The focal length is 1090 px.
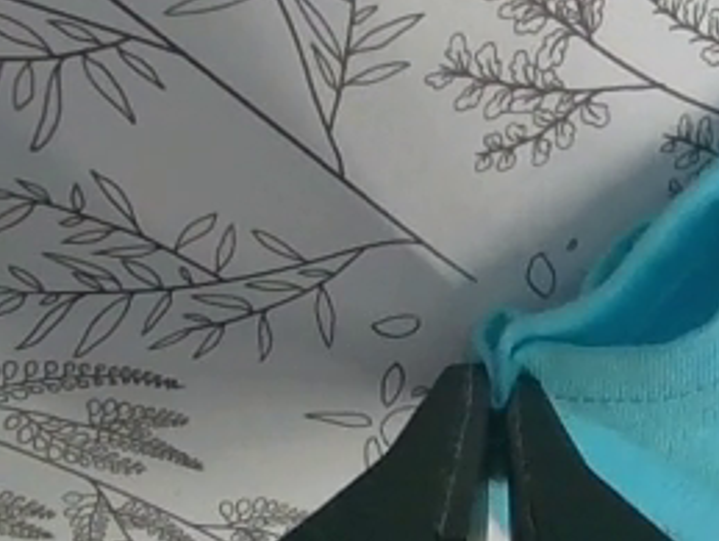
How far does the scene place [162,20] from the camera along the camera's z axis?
0.120 m

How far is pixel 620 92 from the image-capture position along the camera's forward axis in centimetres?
13.5

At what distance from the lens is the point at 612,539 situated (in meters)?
0.086

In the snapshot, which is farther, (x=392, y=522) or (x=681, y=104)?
(x=681, y=104)

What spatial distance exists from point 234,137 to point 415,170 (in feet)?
0.073

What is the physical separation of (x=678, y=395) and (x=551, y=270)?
0.029 m

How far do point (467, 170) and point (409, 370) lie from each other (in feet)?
0.099

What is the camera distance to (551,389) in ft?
0.487

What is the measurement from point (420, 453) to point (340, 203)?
1.47 inches

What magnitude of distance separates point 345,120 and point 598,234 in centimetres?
3.9

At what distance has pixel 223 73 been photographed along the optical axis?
0.406 ft

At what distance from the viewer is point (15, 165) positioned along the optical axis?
0.409 feet

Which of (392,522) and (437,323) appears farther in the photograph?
(437,323)

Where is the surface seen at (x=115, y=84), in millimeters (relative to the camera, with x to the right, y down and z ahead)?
(-26, -20, 122)

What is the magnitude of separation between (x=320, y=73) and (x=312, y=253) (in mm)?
24

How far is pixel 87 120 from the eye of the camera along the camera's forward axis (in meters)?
0.124

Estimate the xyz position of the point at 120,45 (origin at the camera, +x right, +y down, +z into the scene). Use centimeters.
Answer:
(-2.5, -2.4, 12.0)

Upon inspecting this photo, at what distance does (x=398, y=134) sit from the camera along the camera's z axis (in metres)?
0.132

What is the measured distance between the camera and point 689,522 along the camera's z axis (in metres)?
0.169

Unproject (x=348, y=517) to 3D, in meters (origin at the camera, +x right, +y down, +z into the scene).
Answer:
(-0.001, 0.021, 0.094)
